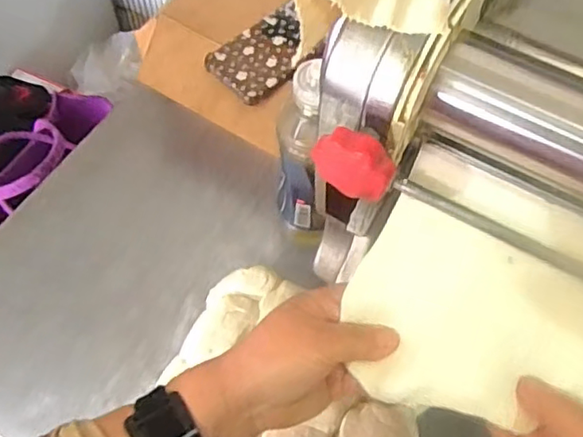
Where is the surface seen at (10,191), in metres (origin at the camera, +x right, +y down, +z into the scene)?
(-0.372, -0.036, 0.800)

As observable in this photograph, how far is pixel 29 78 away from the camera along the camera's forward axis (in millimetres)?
1190

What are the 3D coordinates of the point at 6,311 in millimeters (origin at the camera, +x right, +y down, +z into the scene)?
(-289, 95, 613)

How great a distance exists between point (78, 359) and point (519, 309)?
1.378ft

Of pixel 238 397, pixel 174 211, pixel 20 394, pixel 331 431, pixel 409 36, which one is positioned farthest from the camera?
pixel 174 211

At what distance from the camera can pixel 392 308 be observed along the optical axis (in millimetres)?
387

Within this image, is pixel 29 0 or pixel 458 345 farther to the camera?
pixel 29 0

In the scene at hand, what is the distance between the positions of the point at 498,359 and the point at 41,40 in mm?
1166

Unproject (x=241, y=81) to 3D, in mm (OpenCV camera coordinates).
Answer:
(-52, -142, 629)

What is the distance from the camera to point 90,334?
0.604 metres

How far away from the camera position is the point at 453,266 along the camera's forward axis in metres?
0.385

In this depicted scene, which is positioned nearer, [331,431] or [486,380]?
[486,380]

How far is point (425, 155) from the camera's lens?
0.402m

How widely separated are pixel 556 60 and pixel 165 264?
1.389 feet

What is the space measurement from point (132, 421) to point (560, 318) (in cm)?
26.5

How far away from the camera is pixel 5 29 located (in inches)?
45.51

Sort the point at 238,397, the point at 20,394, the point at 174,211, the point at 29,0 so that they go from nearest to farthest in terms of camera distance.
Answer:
the point at 238,397 → the point at 20,394 → the point at 174,211 → the point at 29,0

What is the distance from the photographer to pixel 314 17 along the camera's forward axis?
30.2 cm

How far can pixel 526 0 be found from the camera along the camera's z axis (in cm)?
37.8

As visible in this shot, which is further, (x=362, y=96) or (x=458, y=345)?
(x=458, y=345)

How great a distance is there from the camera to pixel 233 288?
58.0 centimetres

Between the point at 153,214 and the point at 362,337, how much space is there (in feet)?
1.174

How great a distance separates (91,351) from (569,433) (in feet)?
1.430
